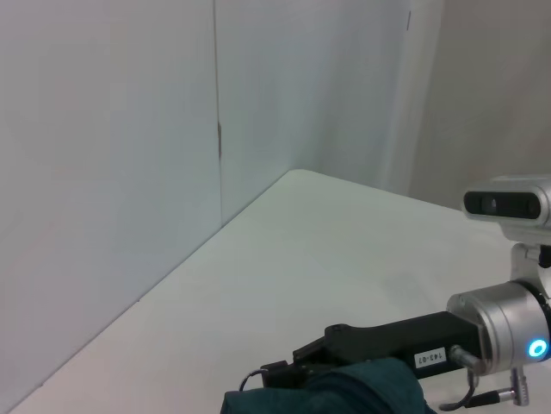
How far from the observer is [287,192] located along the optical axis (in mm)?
767

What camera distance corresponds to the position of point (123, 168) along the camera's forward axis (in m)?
0.48

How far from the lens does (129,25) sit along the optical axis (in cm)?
43.0

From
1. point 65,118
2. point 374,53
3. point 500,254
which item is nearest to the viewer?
point 65,118

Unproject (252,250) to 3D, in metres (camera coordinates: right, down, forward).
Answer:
(-0.022, 0.051, 0.650)

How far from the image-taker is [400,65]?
3.807 ft

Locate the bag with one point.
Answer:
[335, 393]

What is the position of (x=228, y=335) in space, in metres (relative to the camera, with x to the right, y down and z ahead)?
(-0.042, 0.128, 0.534)

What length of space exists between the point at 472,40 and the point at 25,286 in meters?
1.21

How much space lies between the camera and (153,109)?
490 millimetres

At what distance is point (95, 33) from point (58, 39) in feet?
0.11

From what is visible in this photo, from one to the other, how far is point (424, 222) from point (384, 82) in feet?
1.56

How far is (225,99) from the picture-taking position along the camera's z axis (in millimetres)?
590

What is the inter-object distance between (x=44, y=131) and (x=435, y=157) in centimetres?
125.1

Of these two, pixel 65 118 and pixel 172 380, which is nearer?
pixel 65 118

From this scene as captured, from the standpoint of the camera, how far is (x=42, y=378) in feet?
1.56

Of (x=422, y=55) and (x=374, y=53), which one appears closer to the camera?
(x=374, y=53)

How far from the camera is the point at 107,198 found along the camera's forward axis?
47.2 centimetres
